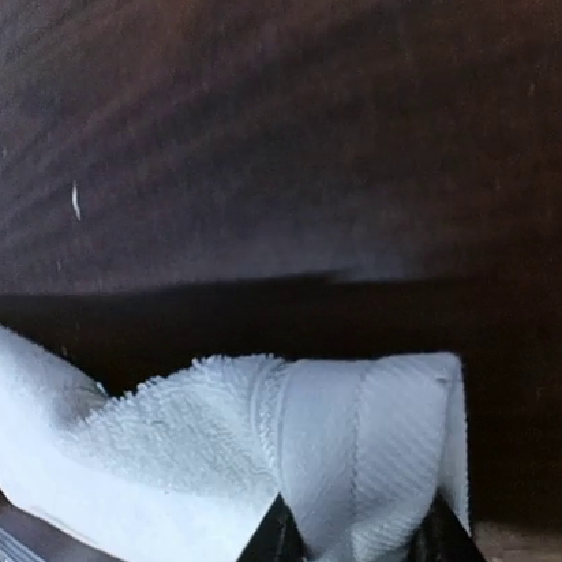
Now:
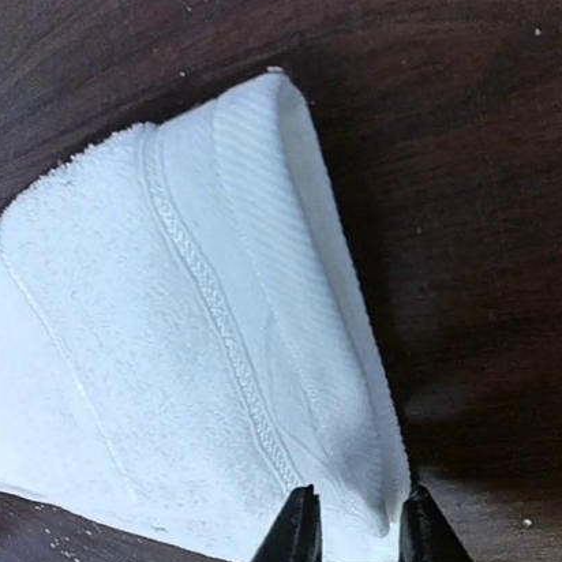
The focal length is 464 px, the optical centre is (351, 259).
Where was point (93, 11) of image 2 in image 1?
out of view
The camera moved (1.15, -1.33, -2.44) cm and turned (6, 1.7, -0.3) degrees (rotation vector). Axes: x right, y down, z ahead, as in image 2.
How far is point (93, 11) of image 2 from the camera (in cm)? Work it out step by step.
Match in image 1: out of view, so can't triangulate
Depth by eye ≈ 10.7 cm
